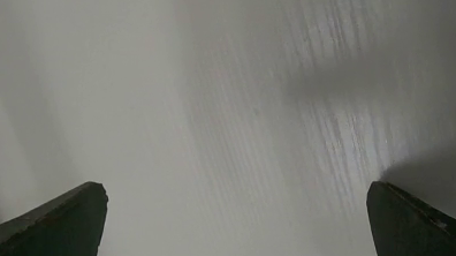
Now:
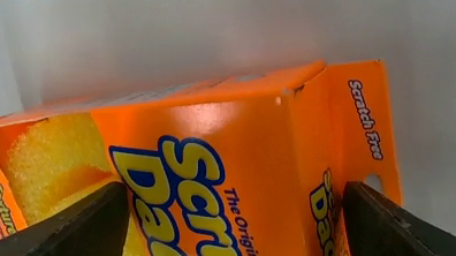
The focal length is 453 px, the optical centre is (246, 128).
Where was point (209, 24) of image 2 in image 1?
[89, 39]
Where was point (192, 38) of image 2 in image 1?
[85, 49]
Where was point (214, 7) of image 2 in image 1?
[88, 27]
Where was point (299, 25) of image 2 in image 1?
[125, 35]
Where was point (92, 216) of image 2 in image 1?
on the gripper
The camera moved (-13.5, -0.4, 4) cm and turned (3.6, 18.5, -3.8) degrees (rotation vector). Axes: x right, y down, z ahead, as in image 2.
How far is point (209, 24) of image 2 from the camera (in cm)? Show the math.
In image 1: (89, 39)
Lens distortion: small
With the camera's turn undone = (89, 39) rotated by (-3.6, -18.5, 3.8) degrees = (-92, 37)
Shift in x = -92 - 209 = -301 px
Pixels from centre = -92 - 246 = -338 px
Depth = (focal length * move right - pixels from centre * move ahead) / shift = (453 * (-13.5) - (-338) * 4) / (-301) = (-6115.5 - (-1352)) / (-301) = -4763.5 / (-301) = 15.8 cm
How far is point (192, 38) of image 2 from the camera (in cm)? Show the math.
In image 1: (85, 49)
Lens distortion: small
With the camera's turn undone = (85, 49) rotated by (-3.6, -18.5, 3.8) degrees = (-99, 48)
Shift in x = -99 - 192 = -291 px
Pixels from centre = -99 - 246 = -345 px
Depth = (focal length * move right - pixels from centre * move ahead) / shift = (453 * (-13.5) - (-345) * 4) / (-291) = (-6115.5 - (-1380)) / (-291) = -4735.5 / (-291) = 16.3 cm
